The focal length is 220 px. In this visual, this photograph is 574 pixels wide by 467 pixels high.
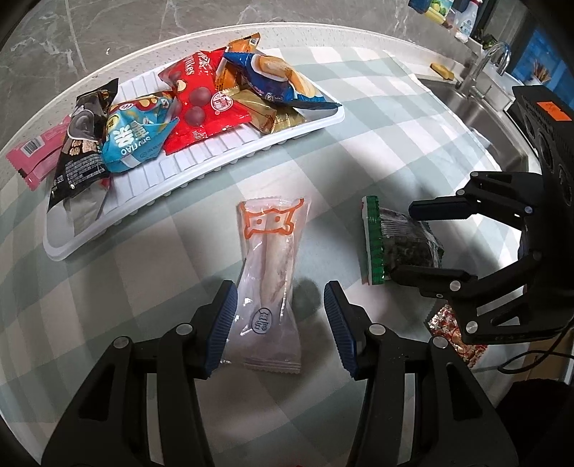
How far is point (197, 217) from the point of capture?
0.482 ft

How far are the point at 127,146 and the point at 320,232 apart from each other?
0.156 meters

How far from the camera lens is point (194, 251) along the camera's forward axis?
13.7 cm

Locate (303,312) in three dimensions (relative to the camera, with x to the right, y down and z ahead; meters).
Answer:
(0.010, 0.049, 0.133)

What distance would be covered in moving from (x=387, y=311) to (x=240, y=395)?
0.111 meters

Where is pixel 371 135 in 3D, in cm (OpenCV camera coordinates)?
(9.1, -10.4, 21.0)

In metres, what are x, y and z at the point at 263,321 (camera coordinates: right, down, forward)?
(-0.014, 0.053, 0.127)

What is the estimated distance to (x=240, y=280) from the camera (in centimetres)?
13.2

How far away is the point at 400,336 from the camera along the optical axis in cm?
13.4

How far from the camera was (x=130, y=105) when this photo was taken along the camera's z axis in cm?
11.5

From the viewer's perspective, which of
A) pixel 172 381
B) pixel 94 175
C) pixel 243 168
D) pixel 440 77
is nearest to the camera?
pixel 172 381

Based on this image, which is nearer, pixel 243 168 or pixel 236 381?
pixel 236 381

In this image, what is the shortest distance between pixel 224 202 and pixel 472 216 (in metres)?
0.264

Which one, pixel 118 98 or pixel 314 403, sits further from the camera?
pixel 118 98

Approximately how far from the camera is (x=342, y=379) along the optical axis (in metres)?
0.118

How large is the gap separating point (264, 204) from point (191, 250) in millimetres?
57

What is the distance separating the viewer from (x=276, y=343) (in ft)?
0.405

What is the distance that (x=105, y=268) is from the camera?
120mm

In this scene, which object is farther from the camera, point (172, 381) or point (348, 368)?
point (348, 368)

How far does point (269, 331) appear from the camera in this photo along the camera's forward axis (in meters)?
0.125

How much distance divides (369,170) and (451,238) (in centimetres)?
10.5

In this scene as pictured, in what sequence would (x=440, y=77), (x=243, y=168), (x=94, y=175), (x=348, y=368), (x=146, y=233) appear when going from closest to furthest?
(x=348, y=368), (x=94, y=175), (x=146, y=233), (x=243, y=168), (x=440, y=77)

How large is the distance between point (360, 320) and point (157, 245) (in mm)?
131
